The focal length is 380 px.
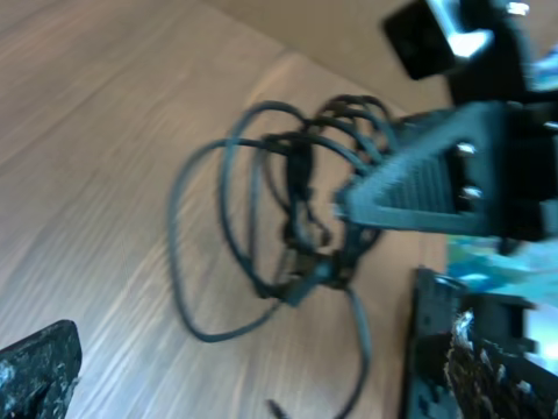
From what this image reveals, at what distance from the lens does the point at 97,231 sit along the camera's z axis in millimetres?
456

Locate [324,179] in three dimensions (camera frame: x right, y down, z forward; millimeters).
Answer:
(77, -50, 642)

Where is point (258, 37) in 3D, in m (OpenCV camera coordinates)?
(-0.044, -0.365, 0.801)

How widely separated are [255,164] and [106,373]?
1.169ft

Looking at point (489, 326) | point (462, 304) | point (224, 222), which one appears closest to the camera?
point (489, 326)

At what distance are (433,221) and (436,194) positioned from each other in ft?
0.044

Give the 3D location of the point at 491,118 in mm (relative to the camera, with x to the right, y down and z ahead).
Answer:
(100, -43, 179)

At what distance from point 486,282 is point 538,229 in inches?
45.99

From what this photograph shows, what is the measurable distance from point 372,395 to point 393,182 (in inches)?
15.25

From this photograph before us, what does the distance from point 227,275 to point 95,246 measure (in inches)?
6.41

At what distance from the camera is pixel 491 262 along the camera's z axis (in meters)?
1.121

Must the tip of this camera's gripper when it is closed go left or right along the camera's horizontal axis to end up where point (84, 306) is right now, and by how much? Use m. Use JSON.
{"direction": "left", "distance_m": 0.210}

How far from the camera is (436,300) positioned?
1.823ft

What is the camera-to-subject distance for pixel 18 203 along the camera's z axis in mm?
440

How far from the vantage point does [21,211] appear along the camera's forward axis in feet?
1.429

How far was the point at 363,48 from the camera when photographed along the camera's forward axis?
776mm

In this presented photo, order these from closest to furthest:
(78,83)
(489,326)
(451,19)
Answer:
(451,19)
(489,326)
(78,83)

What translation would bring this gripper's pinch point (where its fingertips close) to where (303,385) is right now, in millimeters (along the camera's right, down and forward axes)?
(32, 175, 352)

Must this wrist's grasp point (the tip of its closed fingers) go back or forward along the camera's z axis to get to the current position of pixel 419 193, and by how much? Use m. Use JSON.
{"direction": "forward", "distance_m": 0.089}

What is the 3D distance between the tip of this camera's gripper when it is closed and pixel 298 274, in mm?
126

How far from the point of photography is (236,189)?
56.7 cm

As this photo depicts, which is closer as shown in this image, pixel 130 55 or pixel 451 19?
pixel 451 19

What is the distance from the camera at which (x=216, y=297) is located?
18.36 inches

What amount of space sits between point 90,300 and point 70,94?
0.320 meters

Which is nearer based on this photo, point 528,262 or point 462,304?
point 462,304

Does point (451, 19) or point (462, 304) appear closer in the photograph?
point (451, 19)

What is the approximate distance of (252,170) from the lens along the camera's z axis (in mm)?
598
